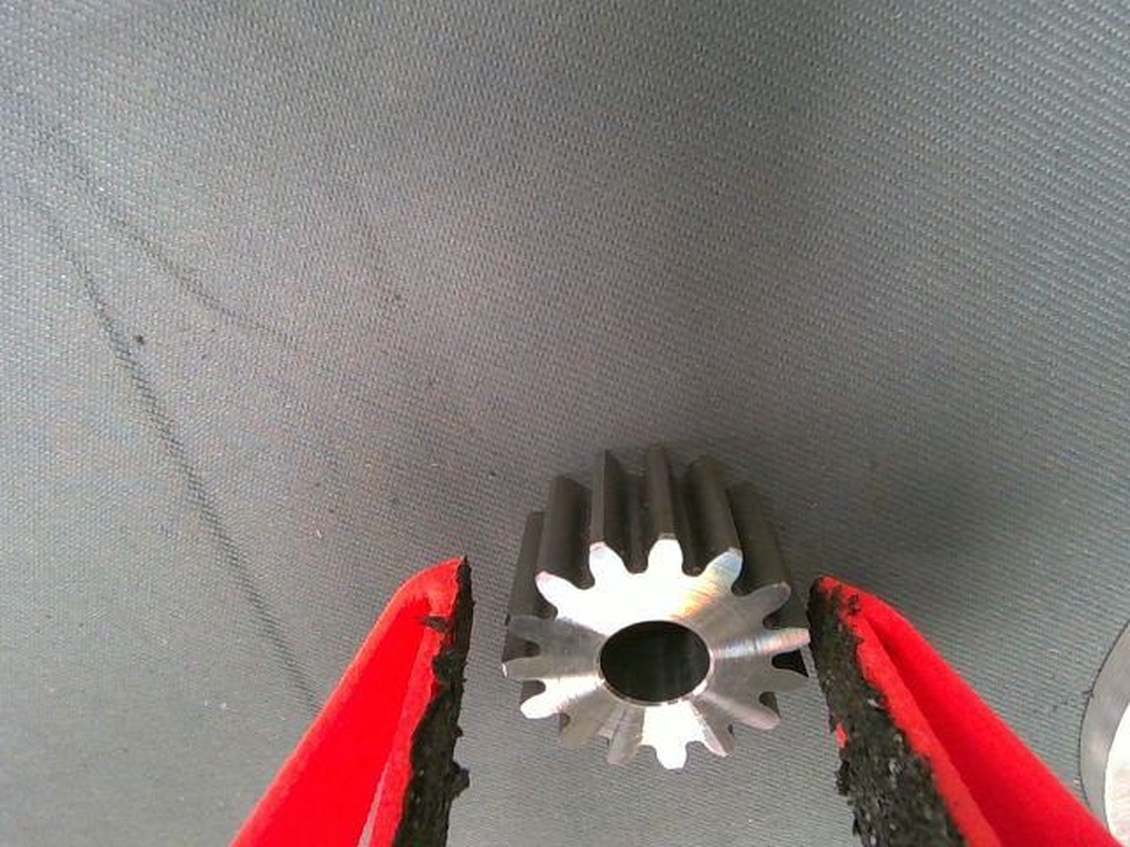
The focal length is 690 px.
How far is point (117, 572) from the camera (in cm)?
12.5
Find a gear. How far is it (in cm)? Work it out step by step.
Position in the image: (668, 644)
Edges: (512, 594), (806, 621)
Size in the image = √((806 - 512)² + (621 - 594)²) = 295 px
Real size ≈ 3.7 cm
Distance = focal length × real size / size in the image = 690 × 3.7 / 295 = 8.7 cm
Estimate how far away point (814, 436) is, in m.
0.106
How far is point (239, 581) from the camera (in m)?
0.124
